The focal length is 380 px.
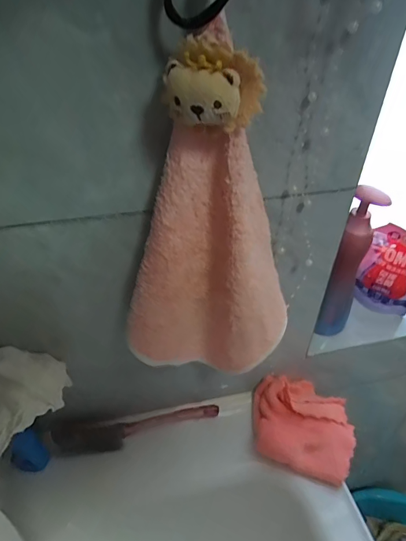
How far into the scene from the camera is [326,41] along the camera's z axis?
0.278 metres

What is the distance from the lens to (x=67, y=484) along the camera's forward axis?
0.519 metres

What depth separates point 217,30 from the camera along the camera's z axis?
24.7 cm

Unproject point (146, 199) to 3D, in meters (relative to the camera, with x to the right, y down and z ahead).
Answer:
(-0.051, -0.064, 0.343)

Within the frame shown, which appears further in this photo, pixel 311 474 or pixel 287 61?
pixel 311 474

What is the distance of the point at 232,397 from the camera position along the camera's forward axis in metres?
0.591

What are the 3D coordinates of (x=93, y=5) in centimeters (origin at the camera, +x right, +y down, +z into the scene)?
(-7.0, -17.0, 24.6)

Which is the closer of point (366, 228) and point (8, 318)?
point (8, 318)

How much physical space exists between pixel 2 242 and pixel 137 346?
16.6 cm

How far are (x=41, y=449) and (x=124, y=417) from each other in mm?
113

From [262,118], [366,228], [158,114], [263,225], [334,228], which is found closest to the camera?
[158,114]

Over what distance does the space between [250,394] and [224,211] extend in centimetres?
36.8

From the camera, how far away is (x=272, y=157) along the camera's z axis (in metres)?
0.351

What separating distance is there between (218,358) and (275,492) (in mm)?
215

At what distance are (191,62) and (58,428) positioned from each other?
48.6cm

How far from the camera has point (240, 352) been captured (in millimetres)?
430

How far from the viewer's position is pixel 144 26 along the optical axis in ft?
0.846

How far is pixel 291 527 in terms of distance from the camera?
0.505m

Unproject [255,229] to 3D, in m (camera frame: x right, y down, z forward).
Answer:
(0.049, -0.038, 0.356)

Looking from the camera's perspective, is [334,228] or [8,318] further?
[334,228]

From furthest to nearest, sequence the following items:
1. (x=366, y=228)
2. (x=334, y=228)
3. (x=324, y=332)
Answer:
(x=324, y=332)
(x=366, y=228)
(x=334, y=228)

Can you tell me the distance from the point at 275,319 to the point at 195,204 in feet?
0.540

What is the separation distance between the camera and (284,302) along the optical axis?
1.399 feet
